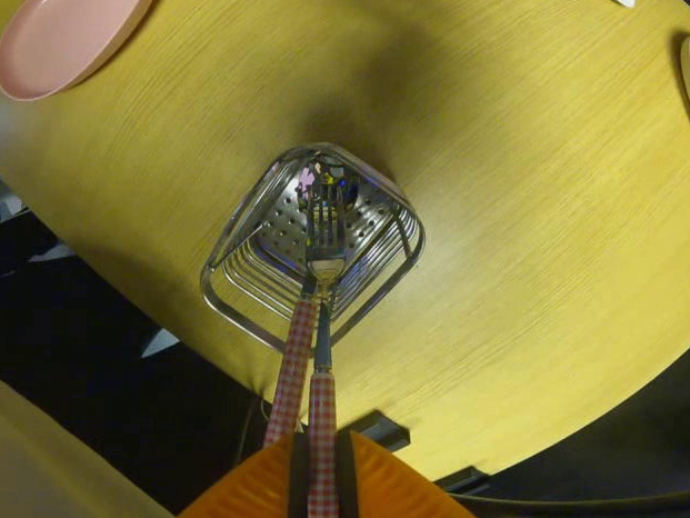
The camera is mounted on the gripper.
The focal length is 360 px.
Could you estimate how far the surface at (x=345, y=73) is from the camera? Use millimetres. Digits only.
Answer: 212
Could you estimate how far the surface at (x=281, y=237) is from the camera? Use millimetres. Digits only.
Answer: 248
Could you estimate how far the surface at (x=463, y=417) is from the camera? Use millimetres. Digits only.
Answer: 305
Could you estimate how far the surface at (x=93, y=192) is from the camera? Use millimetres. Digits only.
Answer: 249
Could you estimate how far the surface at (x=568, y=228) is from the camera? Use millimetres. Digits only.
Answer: 236
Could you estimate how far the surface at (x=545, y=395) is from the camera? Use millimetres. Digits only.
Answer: 291
